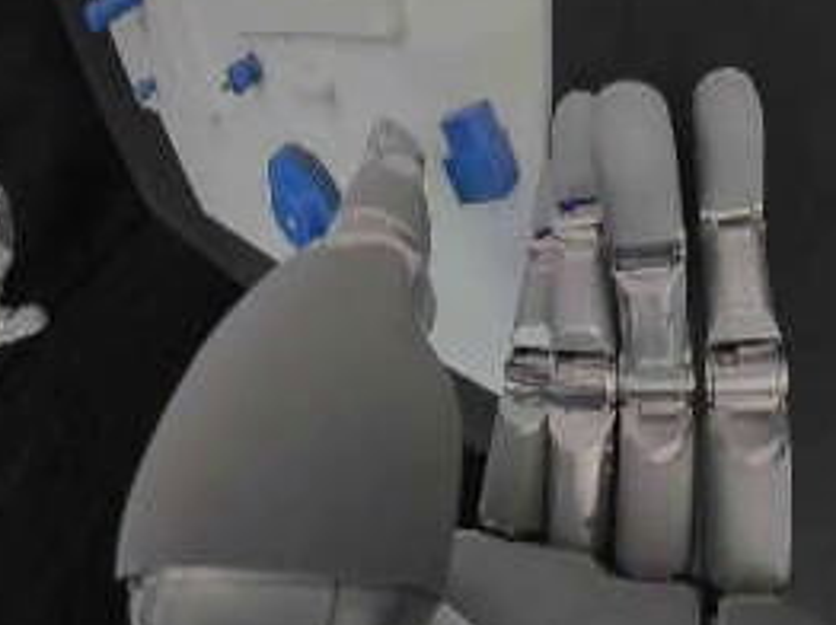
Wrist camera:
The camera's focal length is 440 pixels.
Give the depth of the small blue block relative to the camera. It's about 0.141 m away.
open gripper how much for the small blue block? Probably around 0.023 m.
